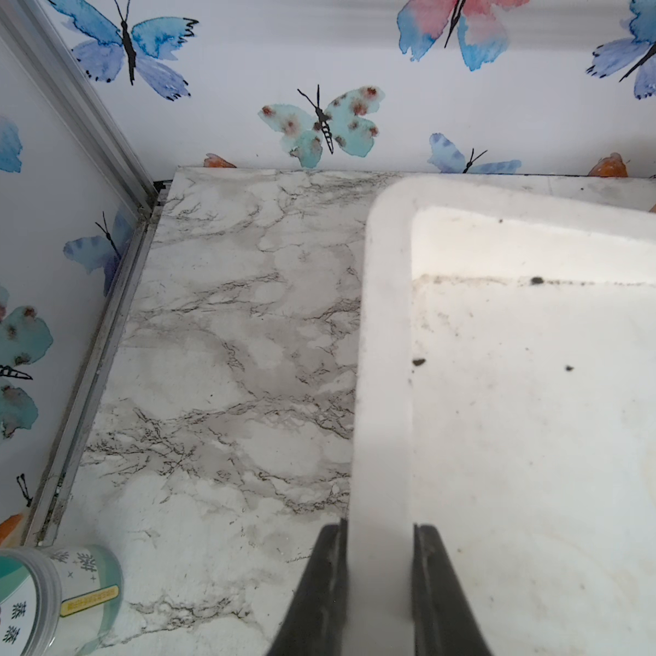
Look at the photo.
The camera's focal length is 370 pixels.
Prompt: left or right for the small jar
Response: left

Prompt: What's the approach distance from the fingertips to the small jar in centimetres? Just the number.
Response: 7.2

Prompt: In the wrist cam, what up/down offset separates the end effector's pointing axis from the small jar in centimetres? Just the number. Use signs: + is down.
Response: 15.9

